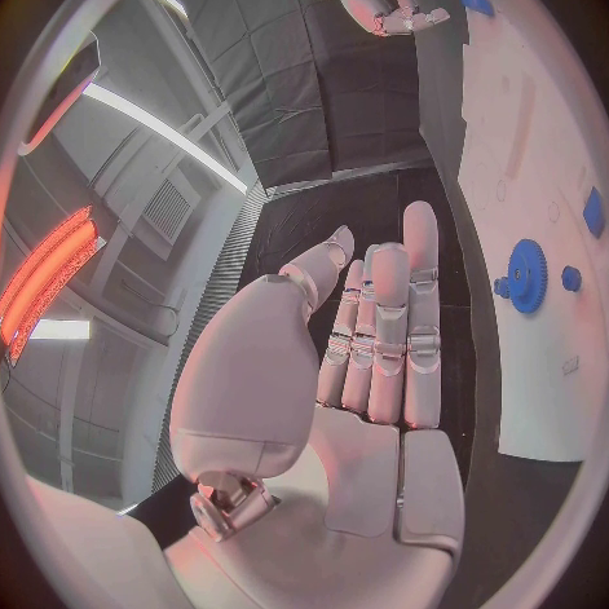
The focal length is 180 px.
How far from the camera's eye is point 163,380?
1232mm

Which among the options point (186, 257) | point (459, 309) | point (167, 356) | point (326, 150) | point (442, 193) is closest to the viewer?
point (459, 309)

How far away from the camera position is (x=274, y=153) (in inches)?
46.22

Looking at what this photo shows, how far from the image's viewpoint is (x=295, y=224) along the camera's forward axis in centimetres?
117.4

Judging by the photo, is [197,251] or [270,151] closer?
[270,151]

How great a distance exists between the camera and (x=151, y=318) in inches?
58.02

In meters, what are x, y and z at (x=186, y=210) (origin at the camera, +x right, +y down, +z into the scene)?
(-1.390, -0.892, 1.706)

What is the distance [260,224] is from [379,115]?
1.090 meters

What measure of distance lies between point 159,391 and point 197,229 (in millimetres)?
1490

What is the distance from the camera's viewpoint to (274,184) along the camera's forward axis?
139.1 cm

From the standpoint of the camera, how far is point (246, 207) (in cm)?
165.1

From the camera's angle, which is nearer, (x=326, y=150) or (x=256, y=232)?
(x=326, y=150)

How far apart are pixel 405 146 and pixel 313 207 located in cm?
71.7

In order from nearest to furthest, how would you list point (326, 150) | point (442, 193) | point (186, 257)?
point (442, 193)
point (326, 150)
point (186, 257)

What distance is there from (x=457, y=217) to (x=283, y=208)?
4.050 ft

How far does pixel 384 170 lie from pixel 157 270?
2228mm

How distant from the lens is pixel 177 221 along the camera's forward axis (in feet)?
5.308

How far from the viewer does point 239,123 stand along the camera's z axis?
102.0 centimetres

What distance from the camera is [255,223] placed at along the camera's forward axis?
4.714 feet

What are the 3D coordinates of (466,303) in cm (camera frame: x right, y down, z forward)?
(70.8, -0.5, 58.0)

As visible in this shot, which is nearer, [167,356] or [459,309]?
[459,309]

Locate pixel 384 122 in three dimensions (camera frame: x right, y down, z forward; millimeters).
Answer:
(494, -911, 808)

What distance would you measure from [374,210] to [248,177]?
1.725 meters
